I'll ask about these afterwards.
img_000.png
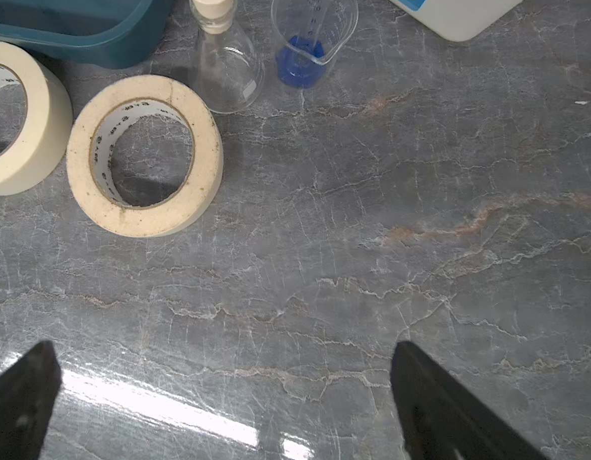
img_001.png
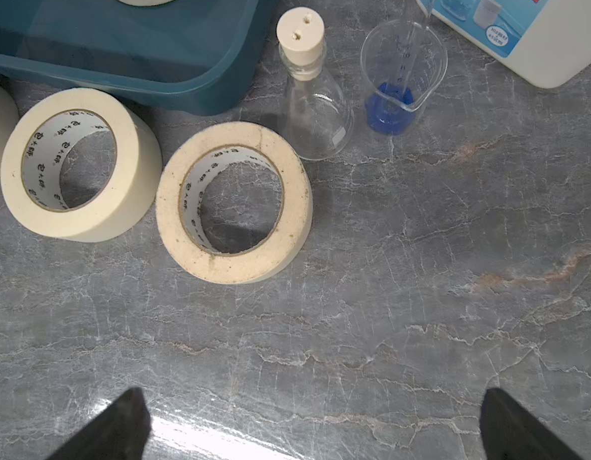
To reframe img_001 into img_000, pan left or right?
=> right
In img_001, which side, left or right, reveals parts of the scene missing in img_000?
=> left
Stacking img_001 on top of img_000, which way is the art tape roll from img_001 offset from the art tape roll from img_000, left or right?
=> right
